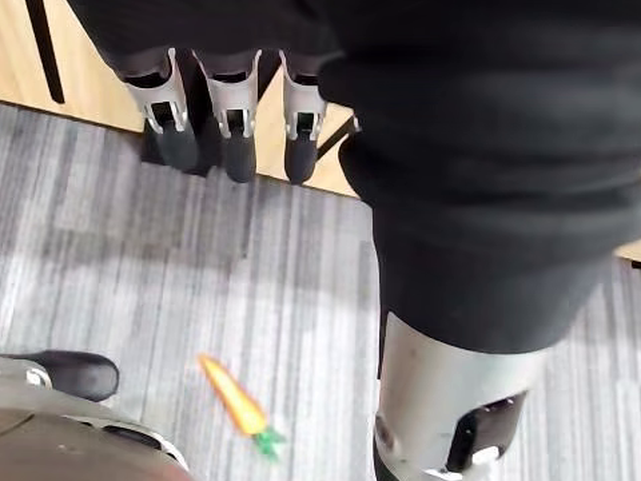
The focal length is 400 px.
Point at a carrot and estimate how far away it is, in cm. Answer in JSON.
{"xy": [247, 414], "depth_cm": 61.5}
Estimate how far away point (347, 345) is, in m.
0.728
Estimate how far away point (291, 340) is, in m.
0.692
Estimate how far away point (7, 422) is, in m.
0.192
